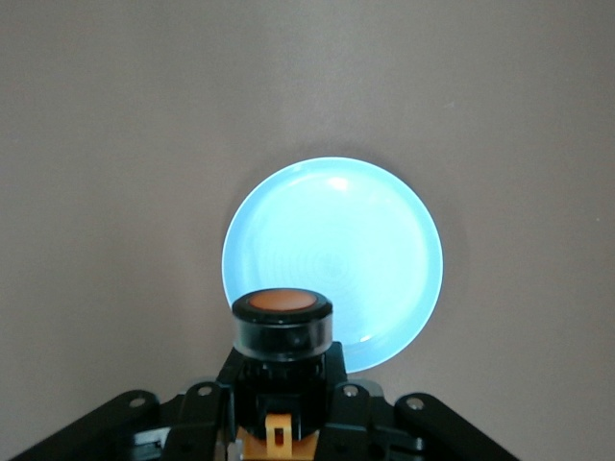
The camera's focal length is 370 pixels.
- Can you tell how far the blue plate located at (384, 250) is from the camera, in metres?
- About 0.325 metres.
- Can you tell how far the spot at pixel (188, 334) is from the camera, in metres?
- About 0.340 metres.
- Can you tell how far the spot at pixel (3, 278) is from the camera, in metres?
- About 0.337 metres.
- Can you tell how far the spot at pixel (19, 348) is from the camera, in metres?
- About 0.344 metres.
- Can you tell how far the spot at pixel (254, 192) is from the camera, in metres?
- About 0.306 metres.
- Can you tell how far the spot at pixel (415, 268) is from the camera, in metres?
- About 0.323 metres.
